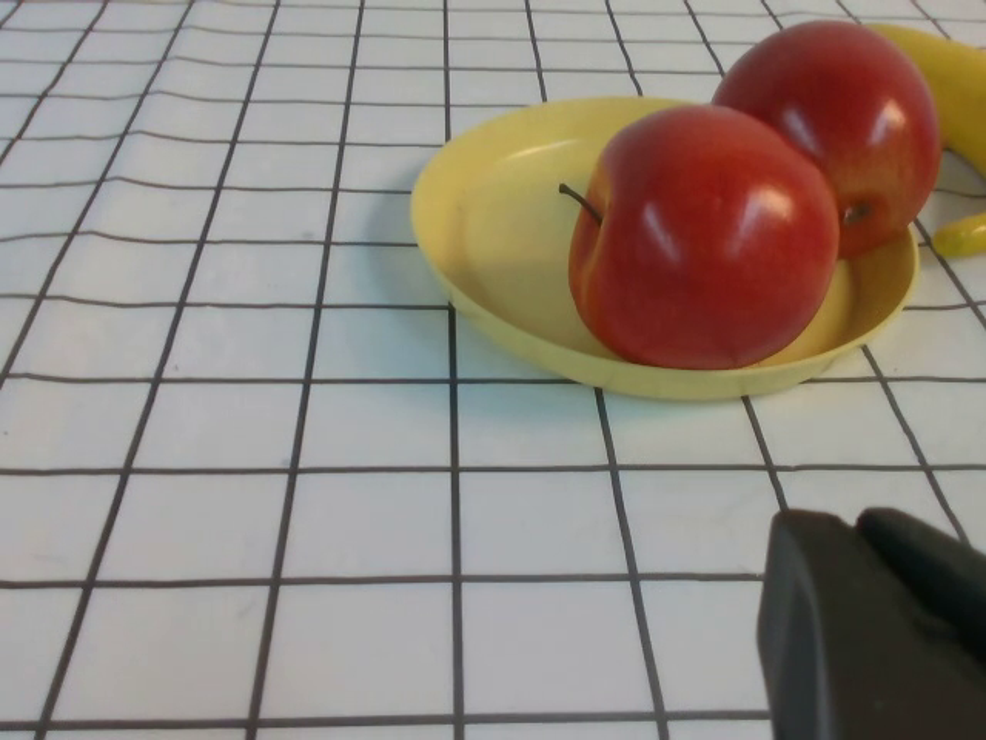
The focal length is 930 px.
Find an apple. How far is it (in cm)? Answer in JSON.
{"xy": [829, 84], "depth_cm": 30.2}
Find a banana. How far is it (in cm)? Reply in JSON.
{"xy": [952, 68], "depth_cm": 40.1}
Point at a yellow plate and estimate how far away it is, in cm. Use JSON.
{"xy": [490, 216], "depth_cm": 37.4}
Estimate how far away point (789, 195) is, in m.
0.260
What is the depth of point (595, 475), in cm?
27.6
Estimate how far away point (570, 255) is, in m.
0.310
